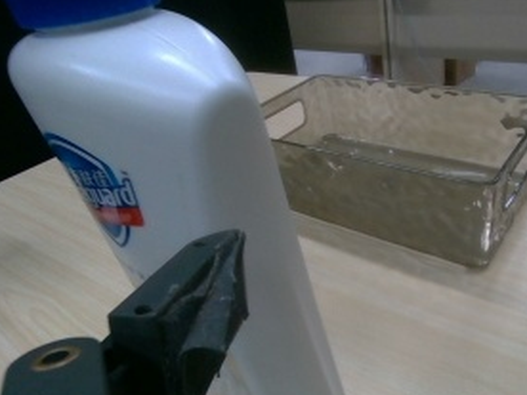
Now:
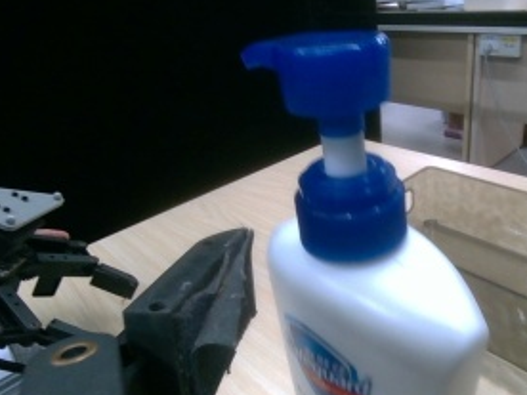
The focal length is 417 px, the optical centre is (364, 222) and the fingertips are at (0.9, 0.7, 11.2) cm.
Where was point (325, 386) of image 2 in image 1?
[107, 216]
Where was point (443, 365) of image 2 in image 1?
[188, 126]
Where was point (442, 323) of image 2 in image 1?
[177, 74]
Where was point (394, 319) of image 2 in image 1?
[119, 81]
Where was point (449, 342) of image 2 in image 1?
[188, 92]
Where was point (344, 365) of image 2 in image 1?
[100, 168]
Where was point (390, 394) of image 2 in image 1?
[151, 186]
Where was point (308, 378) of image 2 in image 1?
[95, 217]
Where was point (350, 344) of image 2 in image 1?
[89, 129]
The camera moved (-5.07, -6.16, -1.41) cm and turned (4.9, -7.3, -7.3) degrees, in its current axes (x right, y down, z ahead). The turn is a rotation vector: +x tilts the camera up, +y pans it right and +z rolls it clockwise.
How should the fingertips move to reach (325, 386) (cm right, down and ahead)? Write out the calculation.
Match in image 1: (107, 216)
Lens distortion: small
With the camera's turn undone = (107, 216) rotated by (-4.9, 7.3, 7.3) degrees = (176, 224)
Shift in y = 224 - 386 = -162 px
Pixels from centre = 224 - 222 = 2 px
Depth = (focal length * move down - pixels from centre * move ahead) / shift = (417 * (-6.16) - 2 * (-1.41)) / (-162) = (-2568.72 - (-2.82)) / (-162) = -2565.9 / (-162) = 15.8 cm
Right of the camera = (x - centre x) * depth / focal length = (325 - 364) * 15.8 / 417 = -1.5 cm
Down from the camera = (y - centre y) * depth / focal length = (386 - 222) * 15.8 / 417 = 6.2 cm
Offset = (right, down, depth) - fingertips = (-1.5, 6.2, 15.8) - (0.9, 0.7, 11.2) = (-2.4, 5.5, 4.6) cm
Would the fingertips close on that exact spot? no
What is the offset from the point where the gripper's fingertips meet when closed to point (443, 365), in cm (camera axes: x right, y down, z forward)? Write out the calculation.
Match in image 1: (188, 126)
Lens distortion: small
With the camera's turn undone = (188, 126) rotated by (-4.9, 7.3, 7.3) degrees = (260, 149)
Shift in y = 149 - 365 = -216 px
Pixels from centre = 149 - 222 = -73 px
Depth = (focal length * move down - pixels from centre * move ahead) / shift = (417 * (-6.16) - (-73) * (-1.41)) / (-216) = (-2568.72 - 102.93) / (-216) = -2671.65 / (-216) = 12.4 cm
Right of the camera = (x - centre x) * depth / focal length = (443 - 364) * 12.4 / 417 = 2.3 cm
Down from the camera = (y - centre y) * depth / focal length = (365 - 222) * 12.4 / 417 = 4.3 cm
Offset = (right, down, depth) - fingertips = (2.3, 4.3, 12.4) - (0.9, 0.7, 11.2) = (1.4, 3.6, 1.2) cm
Would the fingertips close on that exact spot? no
